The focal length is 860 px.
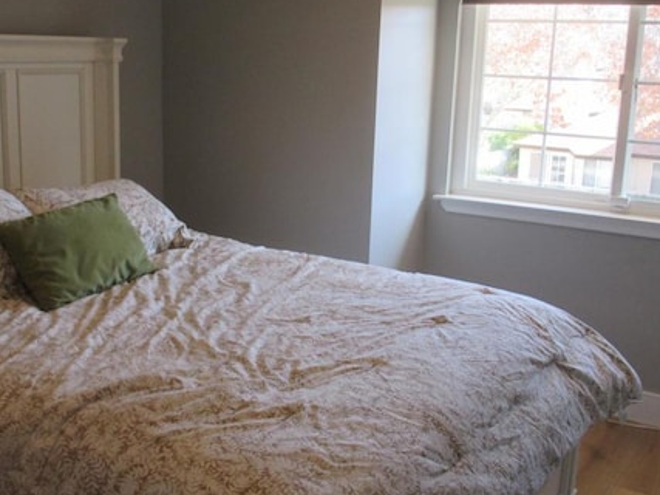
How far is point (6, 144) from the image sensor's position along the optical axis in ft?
9.64

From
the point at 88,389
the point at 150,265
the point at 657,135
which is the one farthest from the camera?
the point at 657,135

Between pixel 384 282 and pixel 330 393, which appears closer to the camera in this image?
pixel 330 393

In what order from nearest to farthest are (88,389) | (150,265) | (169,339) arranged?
(88,389)
(169,339)
(150,265)

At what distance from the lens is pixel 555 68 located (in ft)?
11.8

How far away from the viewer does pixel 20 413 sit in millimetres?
1727

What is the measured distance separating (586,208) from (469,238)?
1.66ft

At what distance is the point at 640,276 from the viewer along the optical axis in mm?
3434

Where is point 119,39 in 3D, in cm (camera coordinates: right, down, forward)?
(-80, -79, 328)

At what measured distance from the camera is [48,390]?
1776 mm

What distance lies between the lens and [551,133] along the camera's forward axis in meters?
3.66

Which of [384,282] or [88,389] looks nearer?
[88,389]

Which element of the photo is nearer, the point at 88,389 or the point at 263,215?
the point at 88,389

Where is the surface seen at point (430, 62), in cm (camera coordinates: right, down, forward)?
(43, -79, 371)

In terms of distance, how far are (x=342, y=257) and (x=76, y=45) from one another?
132 centimetres

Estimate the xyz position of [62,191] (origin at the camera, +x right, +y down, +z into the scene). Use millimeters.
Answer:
(-857, -181, 2741)

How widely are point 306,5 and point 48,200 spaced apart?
54.0 inches

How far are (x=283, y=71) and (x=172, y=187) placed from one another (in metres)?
0.78

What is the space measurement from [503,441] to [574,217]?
72.5 inches

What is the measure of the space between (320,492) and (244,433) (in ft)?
0.73

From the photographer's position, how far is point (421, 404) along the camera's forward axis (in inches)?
70.5

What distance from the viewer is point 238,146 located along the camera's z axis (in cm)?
370

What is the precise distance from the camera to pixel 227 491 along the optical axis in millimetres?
1463
